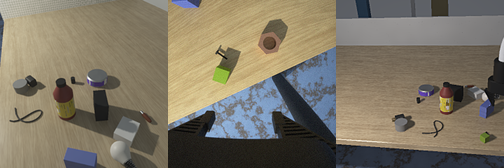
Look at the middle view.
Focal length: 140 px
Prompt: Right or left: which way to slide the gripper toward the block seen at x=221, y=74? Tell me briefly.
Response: Left, that's it.

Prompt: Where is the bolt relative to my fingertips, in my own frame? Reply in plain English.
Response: 5.7 cm to the left, 3.9 cm up and 16.8 cm forward from the fingertips.

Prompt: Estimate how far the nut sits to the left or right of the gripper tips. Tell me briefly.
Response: Probably 5.0 cm to the right.

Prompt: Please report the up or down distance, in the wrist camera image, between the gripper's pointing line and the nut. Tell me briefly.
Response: Around 6.2 cm up, I think.

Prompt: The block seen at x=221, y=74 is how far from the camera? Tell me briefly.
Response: Roughly 26.8 cm.

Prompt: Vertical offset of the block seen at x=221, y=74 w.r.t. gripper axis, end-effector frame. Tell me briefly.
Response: 0.3 cm up in the wrist view.

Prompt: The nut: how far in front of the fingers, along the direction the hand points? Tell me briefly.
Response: 15.8 cm more.

